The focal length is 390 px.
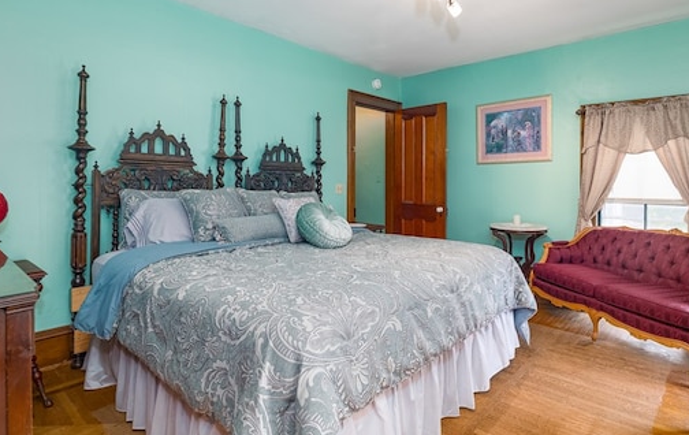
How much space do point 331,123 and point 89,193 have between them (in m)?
2.43

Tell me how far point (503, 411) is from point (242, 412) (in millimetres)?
1534

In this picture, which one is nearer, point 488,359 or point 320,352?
point 320,352

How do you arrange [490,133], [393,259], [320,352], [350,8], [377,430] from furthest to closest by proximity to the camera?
[490,133]
[350,8]
[393,259]
[377,430]
[320,352]

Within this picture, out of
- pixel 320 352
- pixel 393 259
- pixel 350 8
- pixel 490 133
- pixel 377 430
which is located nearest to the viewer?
pixel 320 352

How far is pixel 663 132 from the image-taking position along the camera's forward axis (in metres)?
3.30

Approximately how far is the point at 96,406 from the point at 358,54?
3.84m

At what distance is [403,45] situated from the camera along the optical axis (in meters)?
4.07

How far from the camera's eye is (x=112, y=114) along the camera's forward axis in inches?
116

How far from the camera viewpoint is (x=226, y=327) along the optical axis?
1396 mm

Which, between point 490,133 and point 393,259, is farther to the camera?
point 490,133

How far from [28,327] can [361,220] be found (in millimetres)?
5164

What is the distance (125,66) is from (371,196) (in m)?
3.81

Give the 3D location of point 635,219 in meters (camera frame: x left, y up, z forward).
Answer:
(-2.91, -0.02, 3.68)

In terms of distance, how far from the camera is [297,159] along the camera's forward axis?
13.3 feet

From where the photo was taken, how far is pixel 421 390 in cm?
182

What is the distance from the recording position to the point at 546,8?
310 centimetres

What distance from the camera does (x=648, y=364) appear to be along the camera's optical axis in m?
2.53

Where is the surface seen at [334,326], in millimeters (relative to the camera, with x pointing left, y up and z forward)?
(29, -363, 1317)

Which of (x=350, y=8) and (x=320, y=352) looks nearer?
(x=320, y=352)

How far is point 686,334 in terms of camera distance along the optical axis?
2.29 m

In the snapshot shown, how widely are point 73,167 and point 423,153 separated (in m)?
3.55

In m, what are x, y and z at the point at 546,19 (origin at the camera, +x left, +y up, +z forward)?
(-1.80, 1.76, 3.30)
